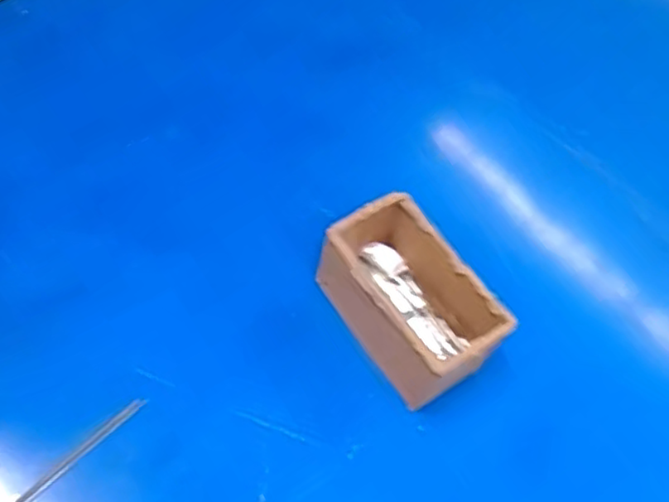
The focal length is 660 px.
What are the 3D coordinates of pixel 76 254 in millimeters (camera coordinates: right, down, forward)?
(-841, 12, 2124)

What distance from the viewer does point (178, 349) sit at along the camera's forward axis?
2.288 m

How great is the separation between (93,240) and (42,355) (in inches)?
15.65

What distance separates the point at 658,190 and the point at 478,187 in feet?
2.104

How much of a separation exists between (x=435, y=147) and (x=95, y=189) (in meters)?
1.288

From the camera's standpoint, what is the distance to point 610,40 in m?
2.319

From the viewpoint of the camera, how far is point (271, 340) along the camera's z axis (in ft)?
7.283

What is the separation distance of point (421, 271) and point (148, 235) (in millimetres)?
1042

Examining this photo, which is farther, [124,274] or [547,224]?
[547,224]

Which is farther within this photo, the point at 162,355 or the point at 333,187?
the point at 333,187

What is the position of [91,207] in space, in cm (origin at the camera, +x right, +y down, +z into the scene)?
(-77.7, -13.9, 208.3)

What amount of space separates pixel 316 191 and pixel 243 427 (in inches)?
45.26

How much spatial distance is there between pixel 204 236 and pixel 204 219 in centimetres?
6.4

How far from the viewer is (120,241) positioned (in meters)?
2.166

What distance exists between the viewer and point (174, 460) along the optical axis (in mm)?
1531

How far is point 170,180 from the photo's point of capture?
2.230 meters

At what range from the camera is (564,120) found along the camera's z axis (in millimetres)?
2432

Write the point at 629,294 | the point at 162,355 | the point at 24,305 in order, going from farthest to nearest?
the point at 629,294 → the point at 162,355 → the point at 24,305

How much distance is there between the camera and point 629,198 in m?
2.449

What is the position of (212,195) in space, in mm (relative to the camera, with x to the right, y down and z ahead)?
(-439, -201, 2349)

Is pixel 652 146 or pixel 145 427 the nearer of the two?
pixel 145 427

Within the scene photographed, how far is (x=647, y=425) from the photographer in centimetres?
233.3

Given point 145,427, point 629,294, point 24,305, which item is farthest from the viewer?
point 629,294
